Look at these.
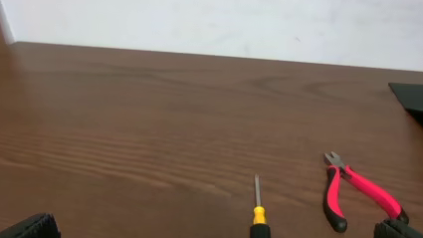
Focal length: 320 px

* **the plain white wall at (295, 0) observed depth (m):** 0.547
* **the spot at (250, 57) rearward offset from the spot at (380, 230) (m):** 0.529
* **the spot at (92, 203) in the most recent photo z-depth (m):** 0.325
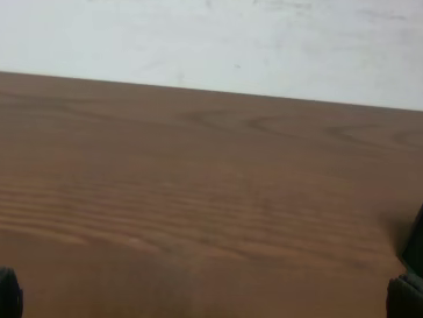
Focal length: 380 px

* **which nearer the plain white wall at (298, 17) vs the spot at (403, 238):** spot at (403, 238)
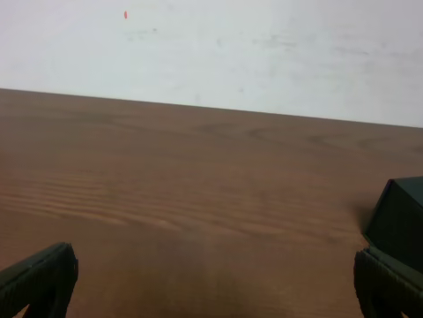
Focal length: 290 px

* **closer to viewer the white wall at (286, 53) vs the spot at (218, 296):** spot at (218, 296)
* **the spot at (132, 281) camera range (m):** 0.265
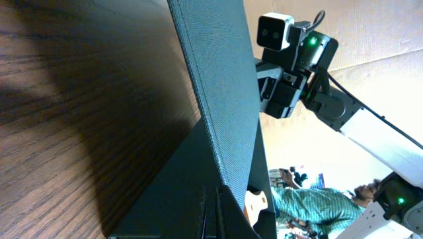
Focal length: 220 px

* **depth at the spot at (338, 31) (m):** 0.798
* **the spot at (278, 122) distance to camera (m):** 0.992
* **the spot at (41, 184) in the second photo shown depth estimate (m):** 0.382
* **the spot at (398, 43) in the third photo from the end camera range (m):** 0.559
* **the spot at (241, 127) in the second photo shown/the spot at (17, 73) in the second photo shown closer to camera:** spot at (241, 127) in the second photo shown
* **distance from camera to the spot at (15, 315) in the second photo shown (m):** 0.095
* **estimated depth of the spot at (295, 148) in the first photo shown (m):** 0.393
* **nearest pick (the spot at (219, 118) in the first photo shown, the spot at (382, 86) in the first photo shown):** spot at (219, 118) in the first photo shown
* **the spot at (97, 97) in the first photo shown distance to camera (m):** 0.504
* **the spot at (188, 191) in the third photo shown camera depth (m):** 0.380
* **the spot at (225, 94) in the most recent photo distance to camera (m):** 0.121
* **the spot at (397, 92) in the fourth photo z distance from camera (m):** 0.830
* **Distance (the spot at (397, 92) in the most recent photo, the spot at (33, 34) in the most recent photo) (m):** 1.088
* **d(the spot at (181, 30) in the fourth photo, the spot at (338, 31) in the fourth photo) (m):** 0.913
